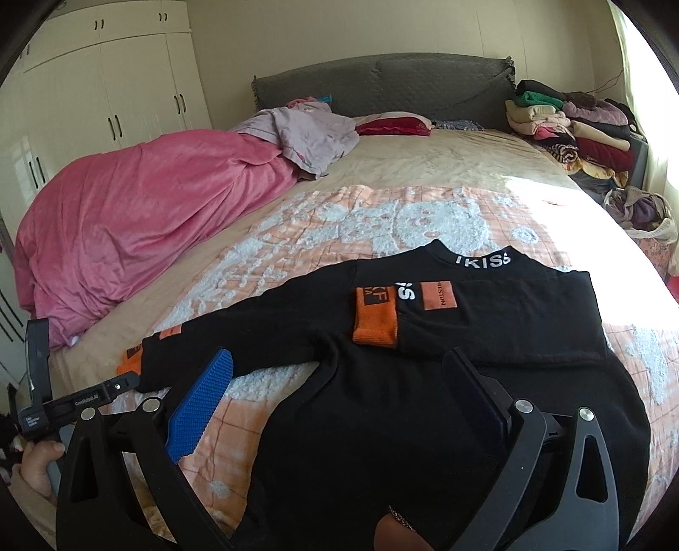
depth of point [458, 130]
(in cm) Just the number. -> 134.1
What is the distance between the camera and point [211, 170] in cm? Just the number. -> 53.6
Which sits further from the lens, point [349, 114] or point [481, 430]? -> point [349, 114]
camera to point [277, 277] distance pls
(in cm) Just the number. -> 40.1
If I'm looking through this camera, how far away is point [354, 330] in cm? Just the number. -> 28.2
